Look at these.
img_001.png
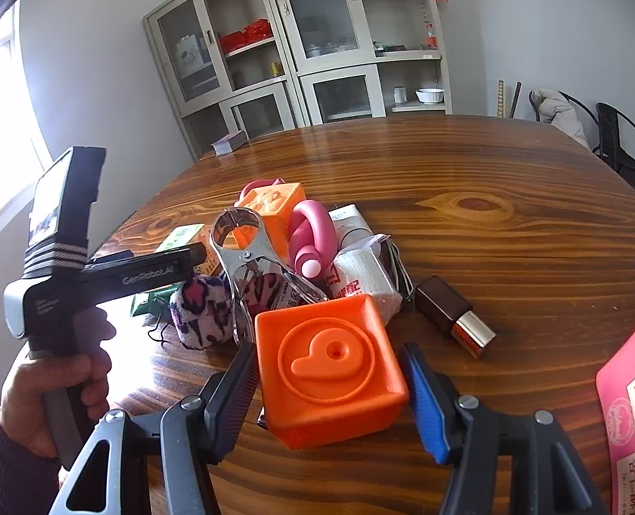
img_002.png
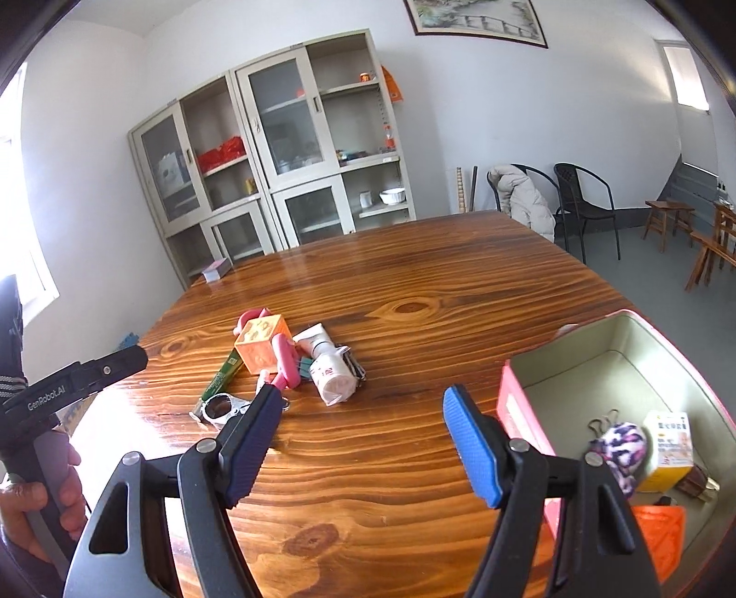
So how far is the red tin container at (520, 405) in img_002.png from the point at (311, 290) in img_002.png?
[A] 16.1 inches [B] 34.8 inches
A
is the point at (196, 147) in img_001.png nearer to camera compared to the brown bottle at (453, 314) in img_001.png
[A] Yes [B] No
B
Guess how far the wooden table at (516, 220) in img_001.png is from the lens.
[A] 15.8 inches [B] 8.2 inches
B
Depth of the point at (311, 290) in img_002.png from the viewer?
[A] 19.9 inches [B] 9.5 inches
A
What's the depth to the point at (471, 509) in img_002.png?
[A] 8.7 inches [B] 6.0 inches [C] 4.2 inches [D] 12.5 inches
B
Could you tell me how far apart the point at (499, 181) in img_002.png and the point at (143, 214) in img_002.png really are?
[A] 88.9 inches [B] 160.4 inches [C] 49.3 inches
A
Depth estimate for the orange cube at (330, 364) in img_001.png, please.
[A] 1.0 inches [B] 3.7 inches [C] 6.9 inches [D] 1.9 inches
B
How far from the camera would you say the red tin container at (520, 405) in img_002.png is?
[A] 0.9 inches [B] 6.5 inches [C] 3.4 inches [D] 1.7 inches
B
